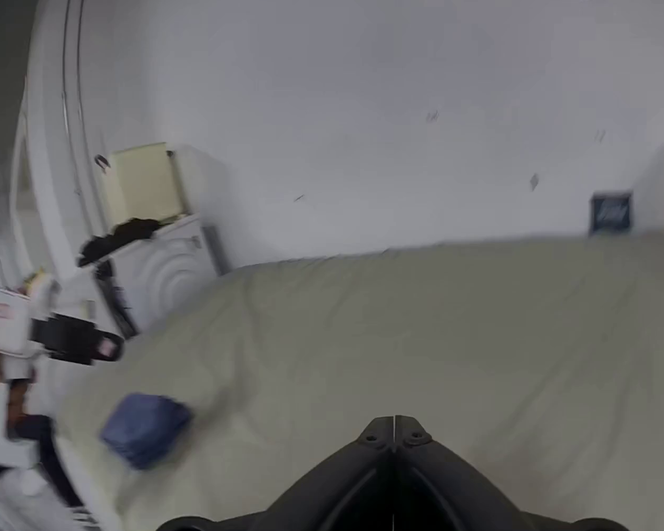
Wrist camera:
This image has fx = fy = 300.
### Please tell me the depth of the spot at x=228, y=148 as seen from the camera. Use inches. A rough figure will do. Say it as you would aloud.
Fifty-seven inches

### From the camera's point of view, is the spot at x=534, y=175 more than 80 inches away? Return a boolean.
False

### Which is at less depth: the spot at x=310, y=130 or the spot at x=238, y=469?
The spot at x=238, y=469

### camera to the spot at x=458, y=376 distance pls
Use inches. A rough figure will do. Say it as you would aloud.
Sixteen inches

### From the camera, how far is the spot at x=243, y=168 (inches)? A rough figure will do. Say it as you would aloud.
Fifty-seven inches

